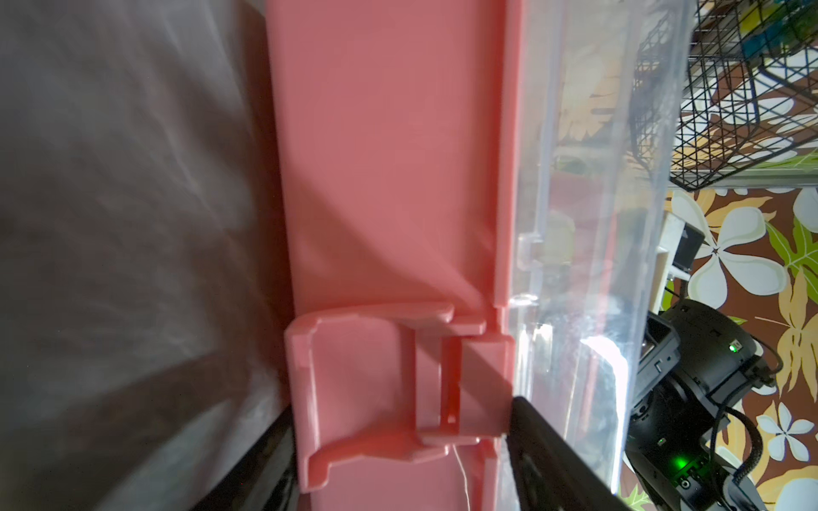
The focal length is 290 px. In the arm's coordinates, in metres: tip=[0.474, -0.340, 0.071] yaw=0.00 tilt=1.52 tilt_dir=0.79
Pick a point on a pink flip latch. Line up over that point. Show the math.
Pink flip latch: pixel (367, 388)
Spot straight below the gripper: (248, 417)
Offset right in the image ≈ -0.019 m, ignoring height (the point only appears right of the landing spot because of the viewpoint)
Offset up in the image ≈ 0.010 m
Image right, in the arm's axes = (cos(yaw), sin(yaw)) = (cos(0.00), sin(0.00)) = (1.000, 0.000)
Image up, in the arm's axes = (-sin(yaw), cos(yaw)) = (0.000, 1.000)
Move = offset right · image right + offset up · image up = -0.019 · (1.000, 0.000) + 0.010 · (0.000, 1.000) = (-0.019, 0.010) m
Target = tip + move = (0.474, -0.340) + (-0.019, 0.010) = (0.455, -0.330) m
Distance to move = √((-0.019)² + 0.010²) = 0.021 m
Lined up before moving (within 0.02 m)? 0.021 ≥ 0.02, so no
